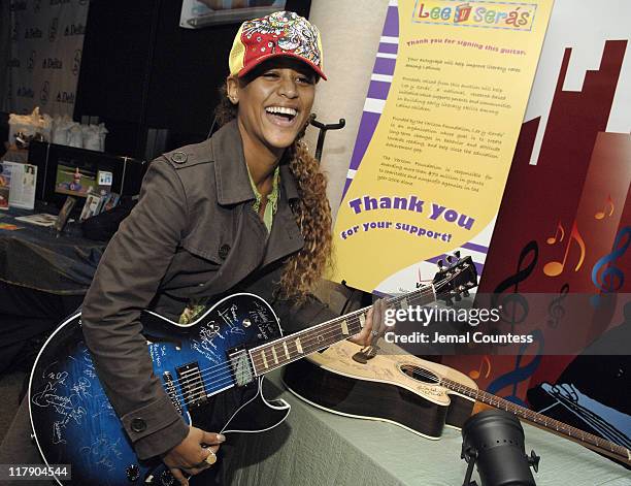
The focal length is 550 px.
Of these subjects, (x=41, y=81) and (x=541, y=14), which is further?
(x=41, y=81)

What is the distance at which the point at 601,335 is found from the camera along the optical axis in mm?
2223

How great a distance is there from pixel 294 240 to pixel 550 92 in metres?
1.42

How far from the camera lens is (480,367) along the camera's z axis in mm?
2598

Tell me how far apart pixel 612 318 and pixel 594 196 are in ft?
1.61

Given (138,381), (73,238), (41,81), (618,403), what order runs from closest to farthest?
(138,381) → (618,403) → (73,238) → (41,81)

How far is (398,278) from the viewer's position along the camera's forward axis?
2.42 m

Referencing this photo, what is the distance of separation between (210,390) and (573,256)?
1600mm

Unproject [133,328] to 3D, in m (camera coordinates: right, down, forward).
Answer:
(-0.45, 0.21, 1.38)

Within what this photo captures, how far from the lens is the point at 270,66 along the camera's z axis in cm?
155

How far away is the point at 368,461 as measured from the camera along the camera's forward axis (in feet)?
5.37

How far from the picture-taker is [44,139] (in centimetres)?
421

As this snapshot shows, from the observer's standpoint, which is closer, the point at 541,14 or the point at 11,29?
the point at 541,14

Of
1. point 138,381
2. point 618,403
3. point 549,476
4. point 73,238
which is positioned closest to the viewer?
point 138,381

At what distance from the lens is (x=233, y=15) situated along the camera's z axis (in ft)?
13.6

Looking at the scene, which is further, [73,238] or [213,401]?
[73,238]

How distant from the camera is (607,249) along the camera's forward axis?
7.21 feet

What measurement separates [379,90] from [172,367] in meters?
1.61

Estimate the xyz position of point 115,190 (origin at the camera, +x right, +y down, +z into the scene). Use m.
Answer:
(-1.36, -0.36, 3.78)

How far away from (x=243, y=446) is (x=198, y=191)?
1.17 metres

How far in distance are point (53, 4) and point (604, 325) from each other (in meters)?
7.02

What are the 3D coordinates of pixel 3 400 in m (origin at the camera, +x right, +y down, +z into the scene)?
(-1.72, 0.87, 3.06)

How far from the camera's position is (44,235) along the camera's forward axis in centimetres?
331
